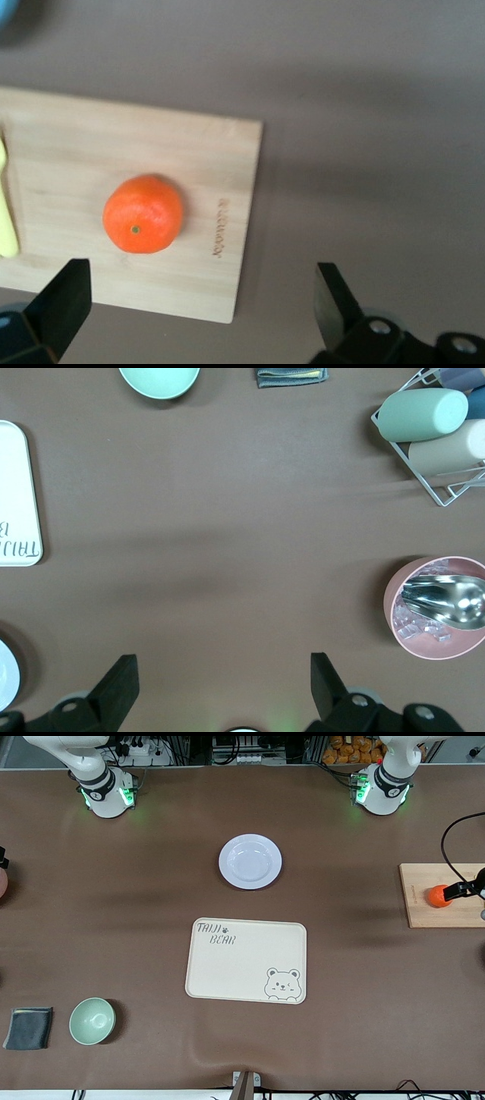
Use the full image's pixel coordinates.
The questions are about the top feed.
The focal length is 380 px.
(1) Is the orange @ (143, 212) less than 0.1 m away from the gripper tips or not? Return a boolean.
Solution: False
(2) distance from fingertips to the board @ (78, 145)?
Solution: 27.3 cm.
